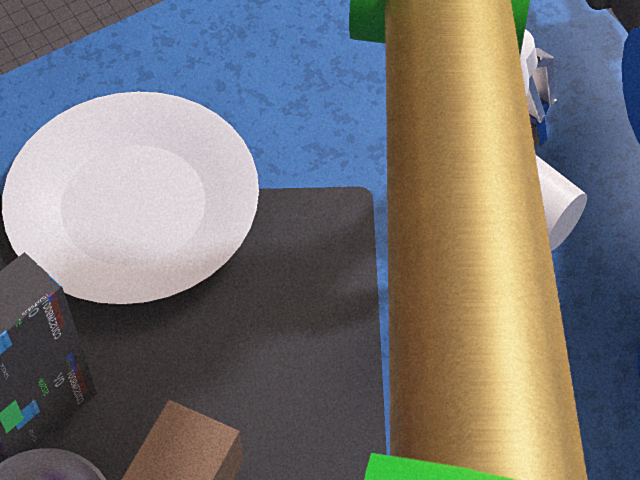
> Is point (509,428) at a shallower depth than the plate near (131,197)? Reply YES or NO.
YES.
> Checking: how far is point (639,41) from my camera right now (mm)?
Around 1035 mm.
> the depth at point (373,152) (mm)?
Around 1193 mm.
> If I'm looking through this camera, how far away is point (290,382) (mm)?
Around 1076 mm.
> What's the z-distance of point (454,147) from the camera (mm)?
Around 571 mm.
